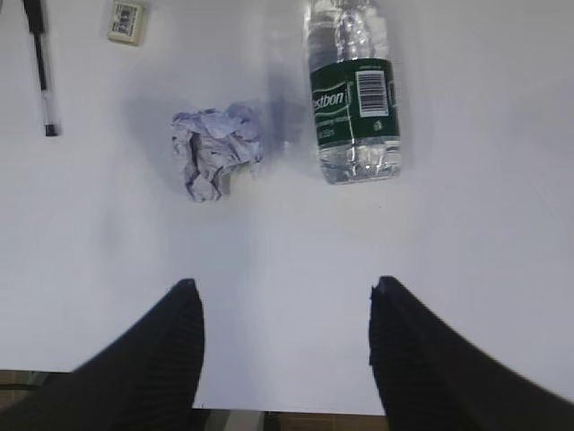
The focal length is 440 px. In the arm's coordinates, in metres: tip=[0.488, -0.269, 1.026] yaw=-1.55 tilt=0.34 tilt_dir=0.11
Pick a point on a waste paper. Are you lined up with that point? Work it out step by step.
Waste paper: pixel (215, 153)
Going straight down, the gripper lands at: (288, 203)
Offset right in the image ≈ -0.050 m
Offset up in the image ≈ 0.040 m
Image right, in the arm's axes = (cos(yaw), sin(yaw)) = (cos(-1.55), sin(-1.55)) = (0.021, -1.000)
Image up, in the arm's axes = (-sin(yaw), cos(yaw)) = (1.000, 0.021)
Move = offset right × image right + offset up × image up = -0.050 × (0.021, -1.000) + 0.040 × (1.000, 0.021) = (0.039, 0.051) m
Goal = tip + move = (0.488, -0.269) + (0.039, 0.051) = (0.527, -0.218) m
Length of the move = √(0.039² + 0.051²) = 0.064 m
Lined up (within 0.02 m)? 0.064 ≥ 0.02, so no
